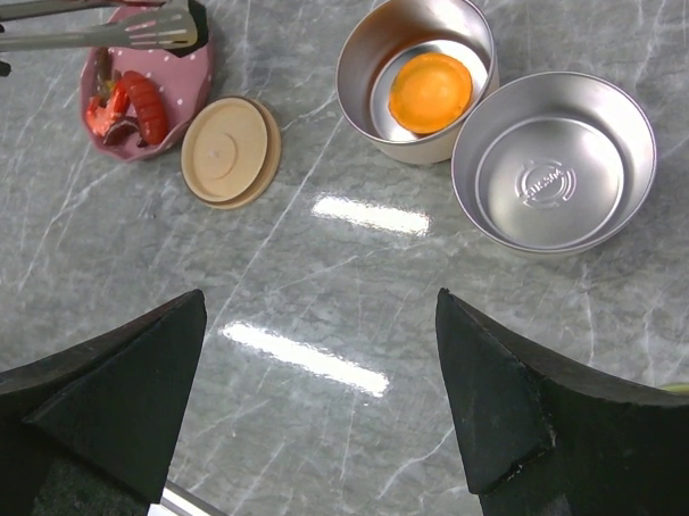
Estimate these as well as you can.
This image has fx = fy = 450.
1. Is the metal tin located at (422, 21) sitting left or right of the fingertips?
Right, judging by the image.
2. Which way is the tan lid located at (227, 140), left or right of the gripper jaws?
Left, no doubt.
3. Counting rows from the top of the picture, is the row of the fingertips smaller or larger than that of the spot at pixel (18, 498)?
The row number is smaller for the fingertips.
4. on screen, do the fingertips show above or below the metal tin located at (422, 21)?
In the image, the fingertips are below the metal tin located at (422, 21).
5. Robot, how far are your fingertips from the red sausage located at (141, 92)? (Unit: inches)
Approximately 16.5 in.
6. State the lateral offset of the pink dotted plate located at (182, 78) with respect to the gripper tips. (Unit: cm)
Best guess: 16.1 cm left.
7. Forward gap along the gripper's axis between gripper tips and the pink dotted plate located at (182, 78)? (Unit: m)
0.364 m in the pointing direction.
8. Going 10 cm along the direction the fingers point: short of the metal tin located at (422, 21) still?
Yes
